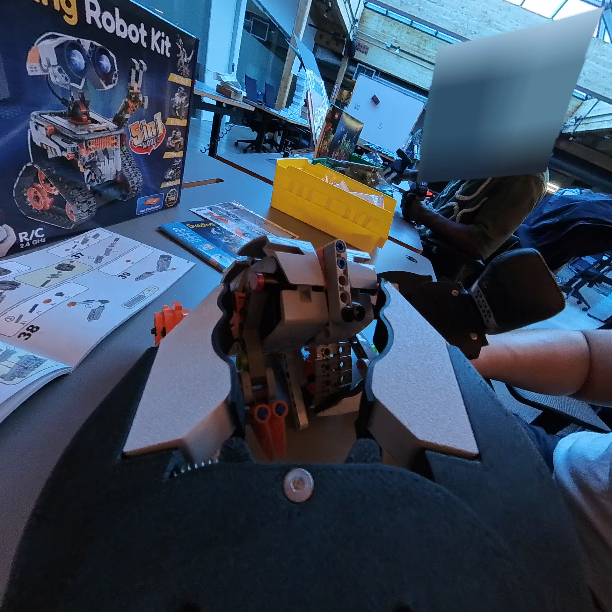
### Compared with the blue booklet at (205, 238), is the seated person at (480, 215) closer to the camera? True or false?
false

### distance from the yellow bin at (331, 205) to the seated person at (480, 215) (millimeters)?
708 millimeters

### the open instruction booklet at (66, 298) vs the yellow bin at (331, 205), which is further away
the yellow bin

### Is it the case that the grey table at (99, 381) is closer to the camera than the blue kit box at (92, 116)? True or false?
true

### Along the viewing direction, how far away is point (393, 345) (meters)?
0.089 meters

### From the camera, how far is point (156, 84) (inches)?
11.7 inches

